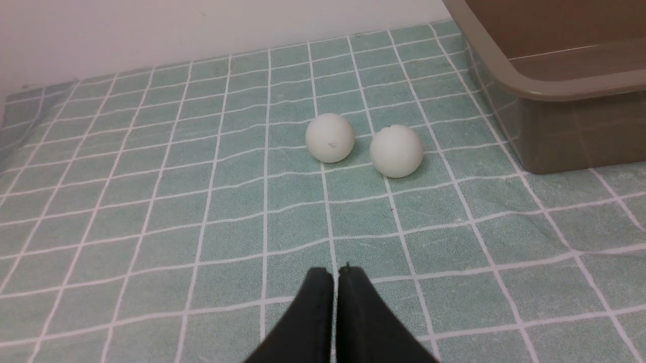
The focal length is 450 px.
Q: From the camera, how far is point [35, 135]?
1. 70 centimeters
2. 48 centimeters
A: 2
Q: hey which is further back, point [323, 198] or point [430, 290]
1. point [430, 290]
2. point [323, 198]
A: 2
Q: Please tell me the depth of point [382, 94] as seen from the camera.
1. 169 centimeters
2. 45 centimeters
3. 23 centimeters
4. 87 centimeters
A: 2
